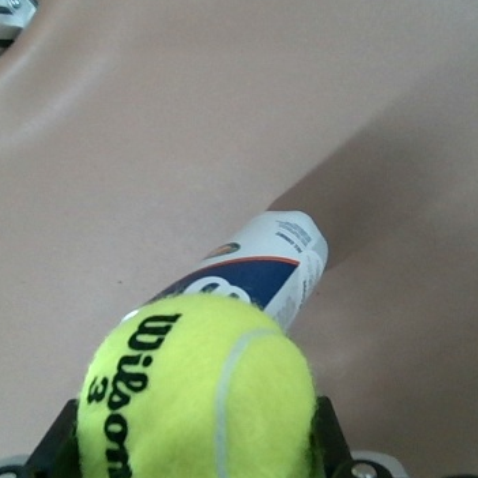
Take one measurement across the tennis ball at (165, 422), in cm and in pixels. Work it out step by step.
Physical size ≈ 5.7 cm
Opposite edges: (78, 422), (311, 422)
Size in the image = 311 - 78 = 233 px
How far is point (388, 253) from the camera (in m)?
0.427
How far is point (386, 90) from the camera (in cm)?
39.2
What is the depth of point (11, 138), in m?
0.501
